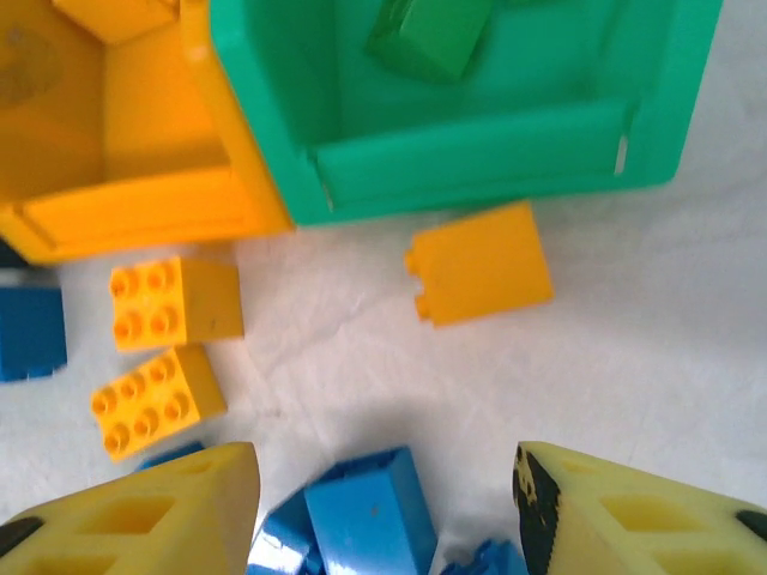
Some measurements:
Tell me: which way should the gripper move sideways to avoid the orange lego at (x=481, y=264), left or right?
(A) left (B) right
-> (A)
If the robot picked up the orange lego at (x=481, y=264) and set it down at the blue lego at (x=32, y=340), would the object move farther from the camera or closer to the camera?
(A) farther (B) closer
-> (A)
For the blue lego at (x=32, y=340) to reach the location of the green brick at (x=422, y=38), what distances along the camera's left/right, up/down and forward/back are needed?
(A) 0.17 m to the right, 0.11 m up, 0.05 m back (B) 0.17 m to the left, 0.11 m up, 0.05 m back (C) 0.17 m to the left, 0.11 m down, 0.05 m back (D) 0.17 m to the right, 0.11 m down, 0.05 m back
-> (A)
